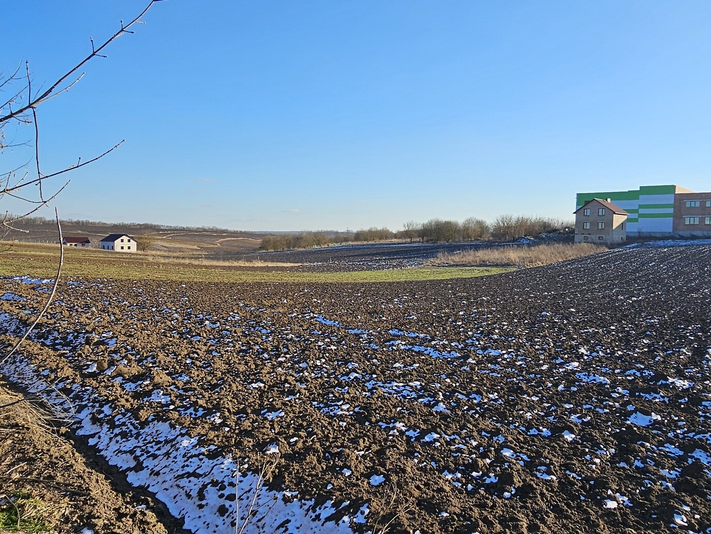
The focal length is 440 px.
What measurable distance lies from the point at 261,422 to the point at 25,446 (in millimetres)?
2590

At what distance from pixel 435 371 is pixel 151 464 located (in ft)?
15.5

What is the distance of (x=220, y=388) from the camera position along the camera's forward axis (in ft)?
22.4

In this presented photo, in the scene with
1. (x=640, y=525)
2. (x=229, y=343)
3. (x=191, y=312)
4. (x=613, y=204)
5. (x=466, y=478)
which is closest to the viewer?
(x=640, y=525)

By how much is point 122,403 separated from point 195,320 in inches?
210

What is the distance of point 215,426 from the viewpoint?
18.2 ft

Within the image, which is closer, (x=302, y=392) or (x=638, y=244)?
(x=302, y=392)

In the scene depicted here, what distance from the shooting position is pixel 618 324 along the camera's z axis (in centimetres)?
1146

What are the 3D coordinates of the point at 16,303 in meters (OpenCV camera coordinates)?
(-9.11, 0.97, 12.16)

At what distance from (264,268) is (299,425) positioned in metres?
30.8

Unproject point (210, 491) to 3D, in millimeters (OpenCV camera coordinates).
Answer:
(-1436, 2233, 4439)

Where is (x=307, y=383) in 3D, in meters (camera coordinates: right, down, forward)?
(-0.77, 1.87, 7.10)

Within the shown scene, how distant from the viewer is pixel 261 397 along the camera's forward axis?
6.50m

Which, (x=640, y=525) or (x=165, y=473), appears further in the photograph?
(x=165, y=473)

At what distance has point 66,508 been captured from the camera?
4053mm

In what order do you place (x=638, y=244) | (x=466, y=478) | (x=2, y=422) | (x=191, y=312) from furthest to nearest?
(x=638, y=244), (x=191, y=312), (x=2, y=422), (x=466, y=478)

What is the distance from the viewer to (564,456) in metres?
4.93

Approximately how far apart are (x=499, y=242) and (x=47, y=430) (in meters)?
68.9

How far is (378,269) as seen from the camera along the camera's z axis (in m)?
36.1

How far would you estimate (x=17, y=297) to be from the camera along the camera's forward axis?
13.1 m

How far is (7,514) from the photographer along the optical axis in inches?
148

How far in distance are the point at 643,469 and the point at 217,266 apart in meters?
33.7

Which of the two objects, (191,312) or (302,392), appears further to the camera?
(191,312)
